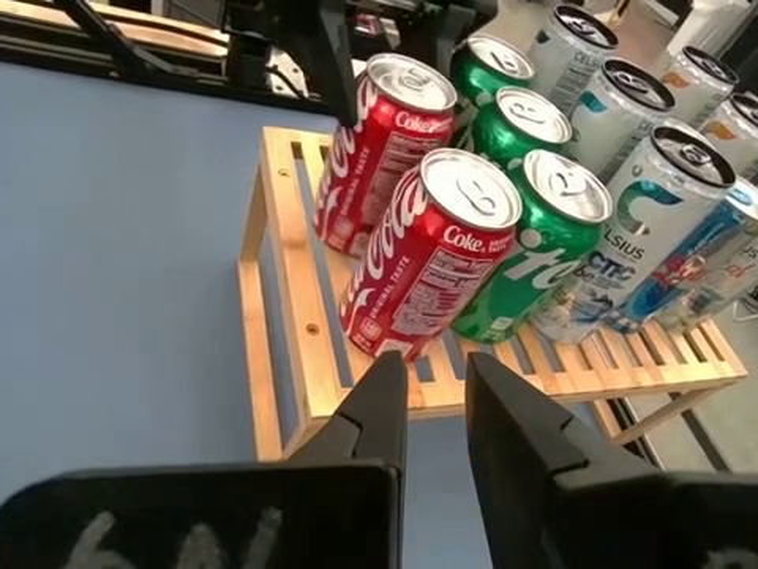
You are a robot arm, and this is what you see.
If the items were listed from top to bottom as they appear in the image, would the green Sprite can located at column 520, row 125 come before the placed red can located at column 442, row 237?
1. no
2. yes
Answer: 2. yes
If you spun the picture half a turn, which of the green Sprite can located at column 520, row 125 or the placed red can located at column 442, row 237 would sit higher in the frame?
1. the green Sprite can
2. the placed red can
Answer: 2. the placed red can
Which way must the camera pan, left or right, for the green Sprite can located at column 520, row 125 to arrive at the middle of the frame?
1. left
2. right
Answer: 2. right
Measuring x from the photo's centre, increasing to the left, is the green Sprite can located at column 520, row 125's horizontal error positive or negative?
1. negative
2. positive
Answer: 1. negative
